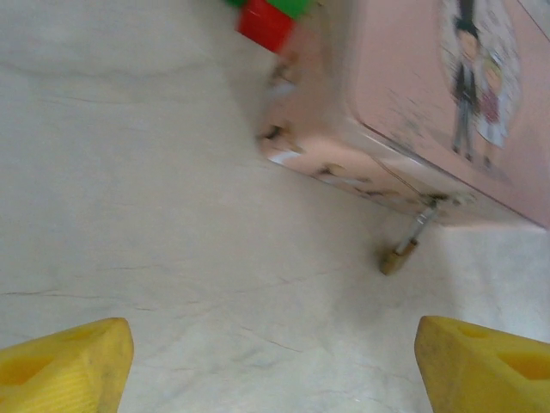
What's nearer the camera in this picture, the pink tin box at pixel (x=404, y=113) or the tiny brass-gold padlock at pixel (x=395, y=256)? The pink tin box
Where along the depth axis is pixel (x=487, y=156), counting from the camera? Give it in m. 0.226 m
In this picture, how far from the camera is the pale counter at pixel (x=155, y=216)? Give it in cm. 19.0 cm
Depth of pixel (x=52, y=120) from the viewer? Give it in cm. 16.6 cm
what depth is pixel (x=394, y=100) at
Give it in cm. 17.5 cm
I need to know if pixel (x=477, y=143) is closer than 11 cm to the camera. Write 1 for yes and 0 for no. 0
